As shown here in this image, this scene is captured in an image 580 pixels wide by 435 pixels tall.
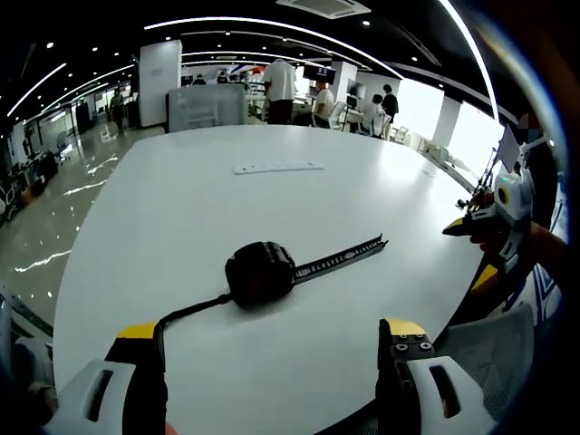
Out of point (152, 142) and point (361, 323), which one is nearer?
point (361, 323)

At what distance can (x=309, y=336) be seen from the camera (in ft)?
0.72

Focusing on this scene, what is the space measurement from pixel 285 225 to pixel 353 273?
0.15 m

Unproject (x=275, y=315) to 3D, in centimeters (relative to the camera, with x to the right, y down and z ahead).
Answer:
(-0.5, 11.5, 23.7)

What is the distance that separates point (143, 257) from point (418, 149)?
5352 mm

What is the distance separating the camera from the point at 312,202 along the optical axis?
1.428 ft

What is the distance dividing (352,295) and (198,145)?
69.0 centimetres

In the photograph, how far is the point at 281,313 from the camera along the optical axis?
0.24 metres

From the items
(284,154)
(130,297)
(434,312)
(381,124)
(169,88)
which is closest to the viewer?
(130,297)

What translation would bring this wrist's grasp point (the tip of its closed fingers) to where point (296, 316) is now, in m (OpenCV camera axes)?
(0.020, 0.060, 0.124)

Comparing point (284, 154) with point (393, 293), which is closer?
point (393, 293)

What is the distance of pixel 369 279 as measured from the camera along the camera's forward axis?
11.67 inches

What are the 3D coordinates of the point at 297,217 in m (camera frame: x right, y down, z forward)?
(0.037, -0.024, 0.390)

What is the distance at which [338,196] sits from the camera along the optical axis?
1.557 ft

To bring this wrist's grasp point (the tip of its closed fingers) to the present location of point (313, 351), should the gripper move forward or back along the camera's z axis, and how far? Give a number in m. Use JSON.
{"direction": "forward", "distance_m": 0.090}

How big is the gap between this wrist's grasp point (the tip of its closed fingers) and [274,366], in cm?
12.7

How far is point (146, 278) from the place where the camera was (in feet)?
0.79

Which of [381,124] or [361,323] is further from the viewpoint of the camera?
[381,124]

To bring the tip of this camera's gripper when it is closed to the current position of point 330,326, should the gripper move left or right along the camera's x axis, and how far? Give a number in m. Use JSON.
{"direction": "right", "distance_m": 0.066}

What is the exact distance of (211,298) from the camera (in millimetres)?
241

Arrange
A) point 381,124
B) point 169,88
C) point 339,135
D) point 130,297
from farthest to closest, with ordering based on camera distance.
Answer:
point 169,88
point 381,124
point 339,135
point 130,297

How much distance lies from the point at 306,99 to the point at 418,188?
3.52 metres

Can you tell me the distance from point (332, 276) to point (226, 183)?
1.064 feet

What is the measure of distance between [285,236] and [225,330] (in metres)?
0.19

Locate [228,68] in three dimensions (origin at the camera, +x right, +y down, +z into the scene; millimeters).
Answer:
(-1453, -4613, 3970)

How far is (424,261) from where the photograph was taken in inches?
13.53

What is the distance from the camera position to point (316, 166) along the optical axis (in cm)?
59.5
